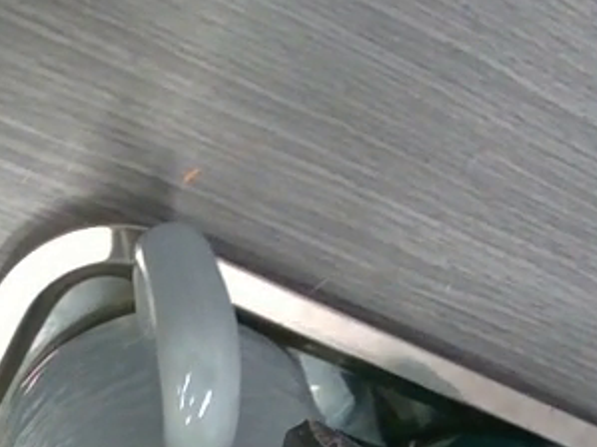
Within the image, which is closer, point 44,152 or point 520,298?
point 44,152

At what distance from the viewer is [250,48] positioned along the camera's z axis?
239 millimetres

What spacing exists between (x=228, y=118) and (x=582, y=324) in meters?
0.14

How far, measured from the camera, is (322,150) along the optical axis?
10.13 inches

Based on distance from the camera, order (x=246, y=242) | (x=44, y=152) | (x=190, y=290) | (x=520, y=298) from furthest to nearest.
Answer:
1. (x=520, y=298)
2. (x=246, y=242)
3. (x=44, y=152)
4. (x=190, y=290)

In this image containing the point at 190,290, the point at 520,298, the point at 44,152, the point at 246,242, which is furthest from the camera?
the point at 520,298

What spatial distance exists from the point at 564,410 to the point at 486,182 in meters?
0.10

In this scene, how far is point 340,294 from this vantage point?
278mm

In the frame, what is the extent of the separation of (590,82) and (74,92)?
5.78 inches

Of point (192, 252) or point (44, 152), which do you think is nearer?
point (192, 252)

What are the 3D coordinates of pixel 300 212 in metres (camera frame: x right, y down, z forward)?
(-0.001, -0.003, 0.263)

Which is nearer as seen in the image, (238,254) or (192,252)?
(192,252)

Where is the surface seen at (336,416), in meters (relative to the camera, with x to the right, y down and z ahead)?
(0.012, 0.064, 0.295)

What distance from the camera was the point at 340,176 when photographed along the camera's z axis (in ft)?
0.86

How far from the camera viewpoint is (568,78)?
0.27 metres

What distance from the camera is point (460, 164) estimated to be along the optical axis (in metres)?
0.27

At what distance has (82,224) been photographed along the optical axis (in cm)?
24.1

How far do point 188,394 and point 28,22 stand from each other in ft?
0.34

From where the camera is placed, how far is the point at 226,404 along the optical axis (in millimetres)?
188

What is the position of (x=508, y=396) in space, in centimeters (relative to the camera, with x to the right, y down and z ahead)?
(6.6, 5.7, 30.0)

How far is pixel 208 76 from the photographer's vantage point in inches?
9.37

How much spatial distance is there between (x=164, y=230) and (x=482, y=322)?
126 mm

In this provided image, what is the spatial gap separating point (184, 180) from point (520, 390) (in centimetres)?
14.4
